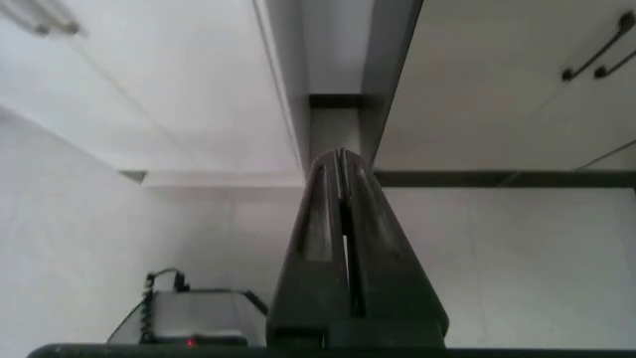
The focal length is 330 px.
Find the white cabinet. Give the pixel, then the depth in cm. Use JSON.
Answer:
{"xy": [170, 89], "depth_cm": 66.3}

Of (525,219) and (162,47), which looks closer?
(162,47)

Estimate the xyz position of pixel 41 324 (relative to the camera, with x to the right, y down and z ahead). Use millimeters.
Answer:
(-808, 435, 960)

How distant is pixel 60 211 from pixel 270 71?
909 millimetres

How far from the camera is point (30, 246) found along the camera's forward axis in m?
1.015

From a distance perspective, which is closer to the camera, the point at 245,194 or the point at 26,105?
the point at 26,105

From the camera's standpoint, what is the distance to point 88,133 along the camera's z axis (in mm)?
860

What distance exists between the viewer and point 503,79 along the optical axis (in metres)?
0.633

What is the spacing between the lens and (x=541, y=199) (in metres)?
1.058

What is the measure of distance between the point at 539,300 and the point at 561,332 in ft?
0.341

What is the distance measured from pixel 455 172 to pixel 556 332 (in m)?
0.559

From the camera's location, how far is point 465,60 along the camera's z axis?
0.576 metres

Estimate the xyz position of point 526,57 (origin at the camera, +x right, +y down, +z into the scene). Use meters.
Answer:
(0.373, -0.213, 0.570)

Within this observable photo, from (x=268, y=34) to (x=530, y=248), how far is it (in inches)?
40.04

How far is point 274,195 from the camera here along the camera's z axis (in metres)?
1.056

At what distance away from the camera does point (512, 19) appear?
1.587 feet

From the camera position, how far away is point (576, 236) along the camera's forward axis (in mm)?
1033

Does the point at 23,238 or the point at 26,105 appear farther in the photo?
the point at 23,238
